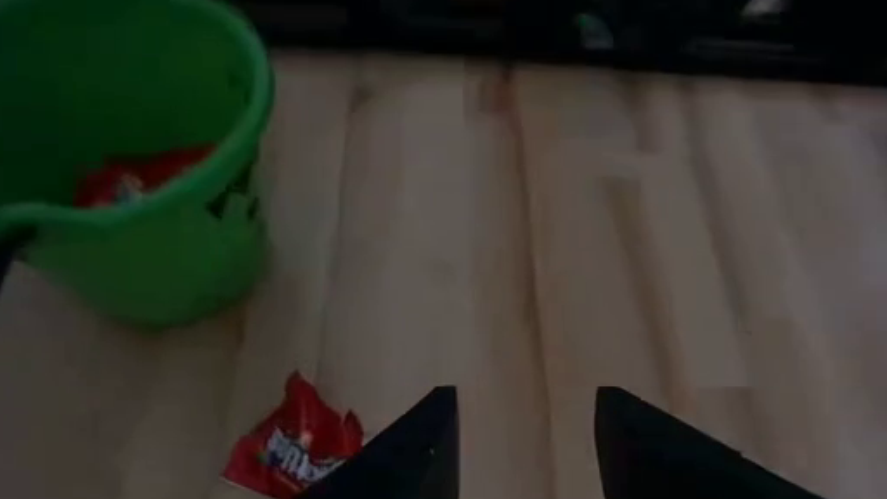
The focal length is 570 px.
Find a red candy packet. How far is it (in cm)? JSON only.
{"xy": [304, 440], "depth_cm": 29.7}
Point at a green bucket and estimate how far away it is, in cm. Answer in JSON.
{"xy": [71, 82], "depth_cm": 30.0}
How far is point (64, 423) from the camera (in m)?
0.303
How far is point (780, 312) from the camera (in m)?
0.390
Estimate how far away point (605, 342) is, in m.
0.364
